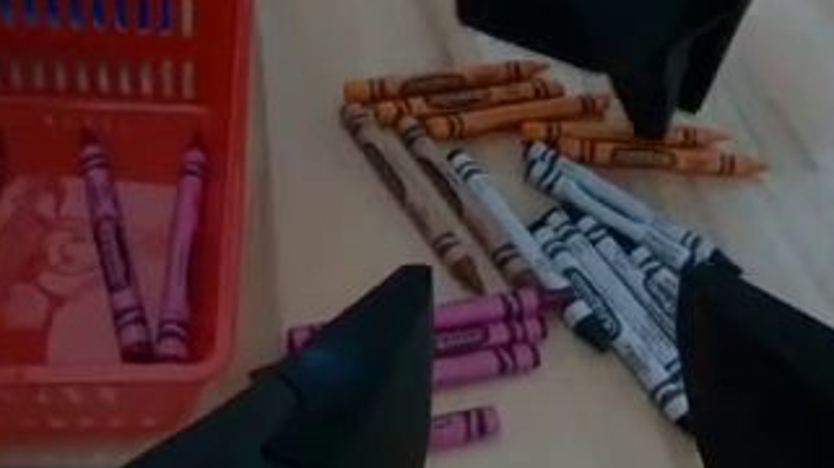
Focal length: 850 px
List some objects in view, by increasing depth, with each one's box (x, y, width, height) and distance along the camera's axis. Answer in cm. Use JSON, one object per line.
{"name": "purple crayon", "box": [156, 146, 52, 215], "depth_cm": 23.7}
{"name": "purple crayon", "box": [78, 127, 75, 234], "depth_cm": 23.8}
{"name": "purple crayon", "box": [429, 406, 72, 46], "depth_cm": 24.3}
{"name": "purple crayon", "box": [431, 343, 109, 47], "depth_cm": 25.5}
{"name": "purple crayon", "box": [286, 315, 262, 41], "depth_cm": 25.7}
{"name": "purple crayon", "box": [434, 289, 138, 41], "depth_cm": 26.7}
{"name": "brown crayon", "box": [398, 117, 142, 172], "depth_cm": 31.1}
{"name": "brown crayon", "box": [340, 104, 146, 190], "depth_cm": 31.2}

